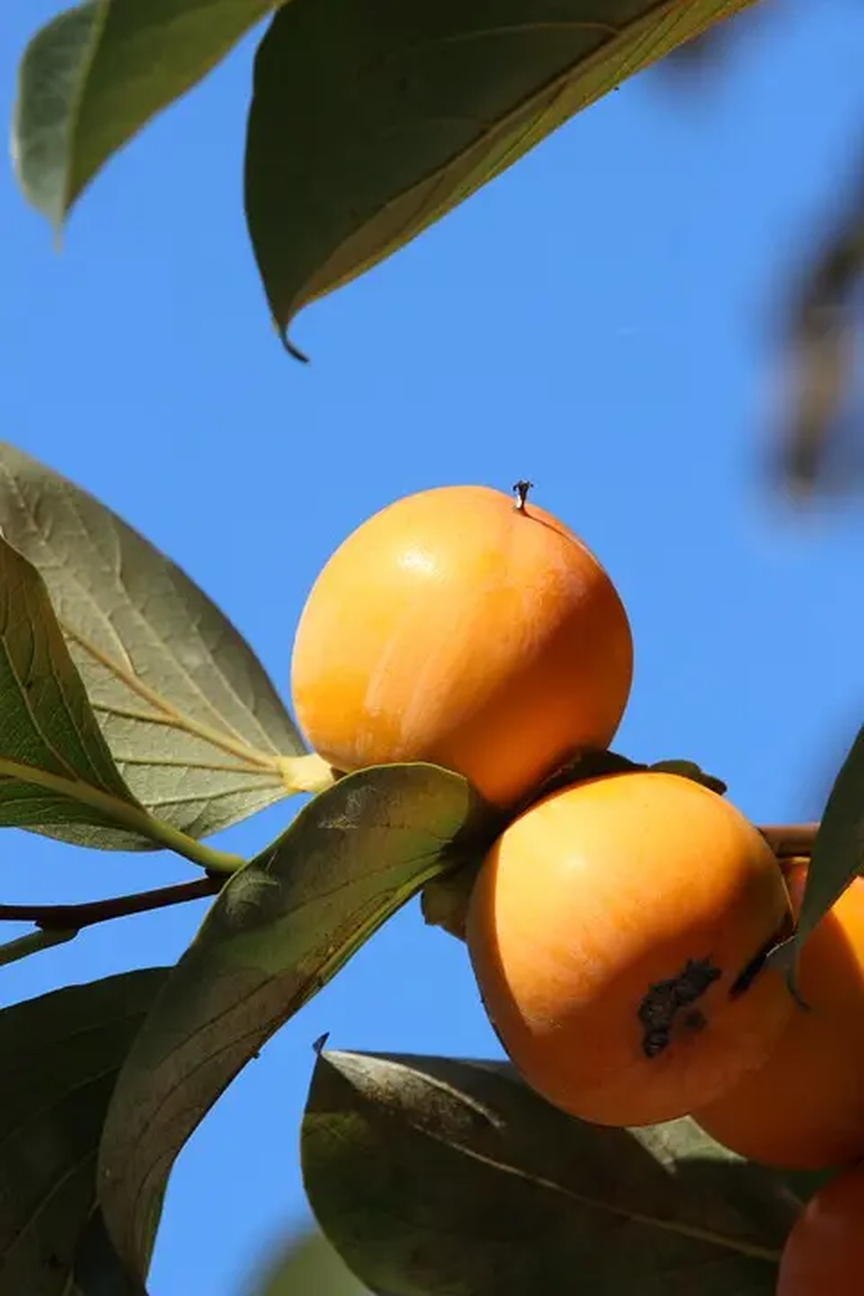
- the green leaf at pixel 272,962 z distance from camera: 19.9 inches
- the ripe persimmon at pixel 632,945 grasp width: 2.4 inches
